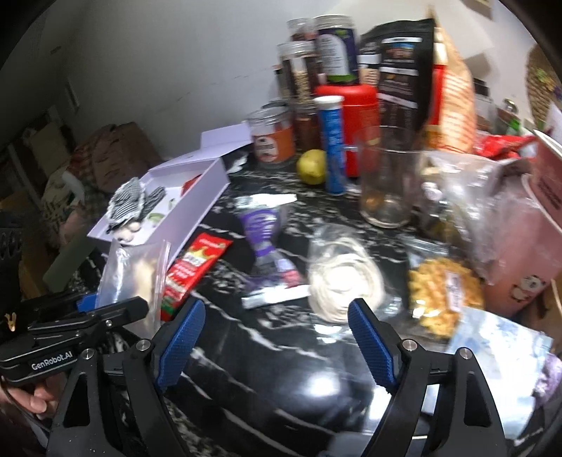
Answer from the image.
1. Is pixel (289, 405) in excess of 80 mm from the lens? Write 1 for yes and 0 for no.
1
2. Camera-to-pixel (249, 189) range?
377 mm
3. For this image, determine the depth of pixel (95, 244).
316 mm
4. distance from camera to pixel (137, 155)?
808 mm
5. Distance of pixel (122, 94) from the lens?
731 mm
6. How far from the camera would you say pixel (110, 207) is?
333 mm
